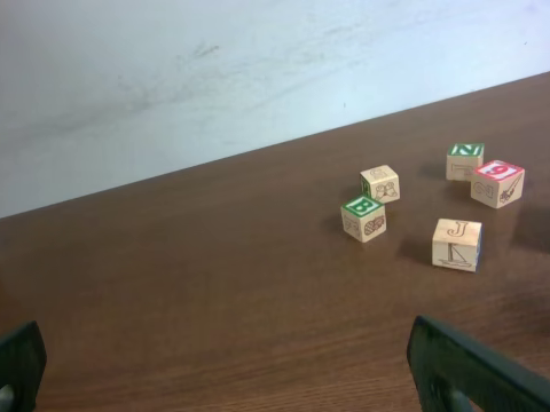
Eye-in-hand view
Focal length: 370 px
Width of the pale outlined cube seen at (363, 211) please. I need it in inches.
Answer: About 1.8 inches
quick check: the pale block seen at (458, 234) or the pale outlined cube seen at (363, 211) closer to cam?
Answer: The pale block
